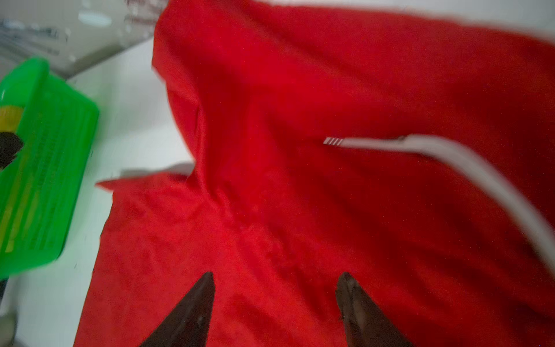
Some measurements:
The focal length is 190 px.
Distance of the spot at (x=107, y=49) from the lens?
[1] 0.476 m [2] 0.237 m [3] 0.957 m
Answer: [1]
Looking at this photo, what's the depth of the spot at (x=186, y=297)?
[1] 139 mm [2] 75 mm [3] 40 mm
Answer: [2]
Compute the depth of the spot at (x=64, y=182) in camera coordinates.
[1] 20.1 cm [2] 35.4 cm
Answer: [2]
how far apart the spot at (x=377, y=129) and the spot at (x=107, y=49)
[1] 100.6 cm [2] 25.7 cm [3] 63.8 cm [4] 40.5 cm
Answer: [3]
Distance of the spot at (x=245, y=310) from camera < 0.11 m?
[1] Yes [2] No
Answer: [2]
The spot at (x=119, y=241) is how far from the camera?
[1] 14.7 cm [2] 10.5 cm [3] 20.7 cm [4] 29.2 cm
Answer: [4]
